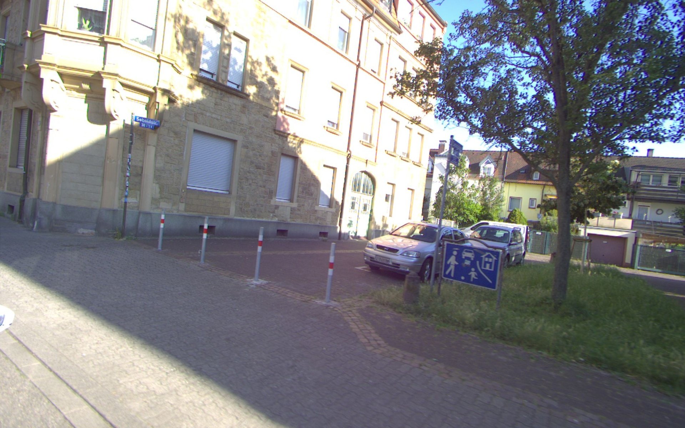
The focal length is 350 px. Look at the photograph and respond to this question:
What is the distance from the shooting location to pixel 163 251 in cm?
885

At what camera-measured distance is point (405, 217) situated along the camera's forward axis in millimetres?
21794

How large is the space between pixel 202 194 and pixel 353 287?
21.6 ft

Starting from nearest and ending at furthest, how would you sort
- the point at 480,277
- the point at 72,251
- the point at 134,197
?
the point at 480,277 → the point at 72,251 → the point at 134,197

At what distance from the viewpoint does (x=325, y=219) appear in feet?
52.6

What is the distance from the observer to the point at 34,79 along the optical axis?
9.31 m

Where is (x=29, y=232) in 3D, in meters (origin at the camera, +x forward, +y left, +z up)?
(9.38, 8.37, -0.24)

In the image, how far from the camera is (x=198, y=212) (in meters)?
11.4

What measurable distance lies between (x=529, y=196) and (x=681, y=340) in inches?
1258

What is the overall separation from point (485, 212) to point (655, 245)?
549 inches

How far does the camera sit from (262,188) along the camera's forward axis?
13.2 m

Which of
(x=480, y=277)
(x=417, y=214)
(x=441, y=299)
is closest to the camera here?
(x=480, y=277)

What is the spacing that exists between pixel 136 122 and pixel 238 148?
3451 millimetres

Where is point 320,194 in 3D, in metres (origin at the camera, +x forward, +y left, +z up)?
(15.70, 1.07, 1.26)

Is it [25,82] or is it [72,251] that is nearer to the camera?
[72,251]

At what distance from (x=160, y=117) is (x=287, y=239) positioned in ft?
20.9

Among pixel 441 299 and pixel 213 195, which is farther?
pixel 213 195

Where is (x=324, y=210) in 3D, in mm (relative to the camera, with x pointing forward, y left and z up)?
(15922, 875, 552)

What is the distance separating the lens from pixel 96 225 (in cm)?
949

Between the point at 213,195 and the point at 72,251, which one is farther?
the point at 213,195

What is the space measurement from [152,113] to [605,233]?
28696mm

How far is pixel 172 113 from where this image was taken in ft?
34.3

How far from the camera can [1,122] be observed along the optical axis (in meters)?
11.7
